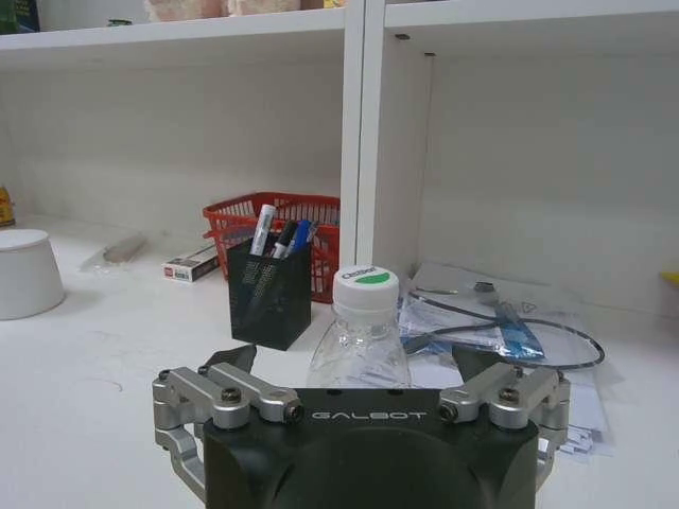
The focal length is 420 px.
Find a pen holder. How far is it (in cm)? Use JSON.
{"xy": [270, 288], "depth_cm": 44.7}
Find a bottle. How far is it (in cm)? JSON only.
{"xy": [359, 352], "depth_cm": 19.9}
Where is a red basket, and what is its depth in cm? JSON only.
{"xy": [231, 217], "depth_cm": 56.9}
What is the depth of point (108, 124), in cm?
85.7
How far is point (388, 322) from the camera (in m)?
0.21
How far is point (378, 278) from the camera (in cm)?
20.3
